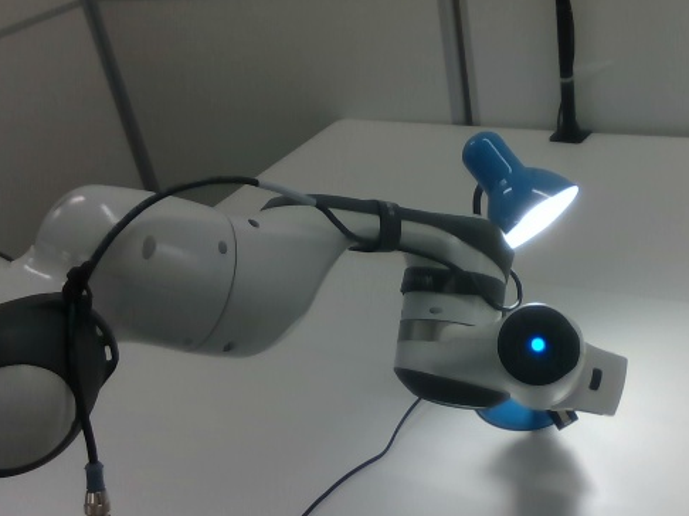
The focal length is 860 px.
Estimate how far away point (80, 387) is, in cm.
51.9
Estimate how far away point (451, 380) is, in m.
0.768
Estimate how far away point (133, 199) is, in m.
0.581
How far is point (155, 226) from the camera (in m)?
0.575
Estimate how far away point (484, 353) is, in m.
0.740
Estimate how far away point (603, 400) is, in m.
0.860
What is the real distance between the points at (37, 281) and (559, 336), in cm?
40.2
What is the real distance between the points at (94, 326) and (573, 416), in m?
0.583
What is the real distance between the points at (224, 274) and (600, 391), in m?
0.417
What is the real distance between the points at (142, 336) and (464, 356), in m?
0.276
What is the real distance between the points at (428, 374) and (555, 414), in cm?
26.6
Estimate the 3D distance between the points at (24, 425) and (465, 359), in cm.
36.6
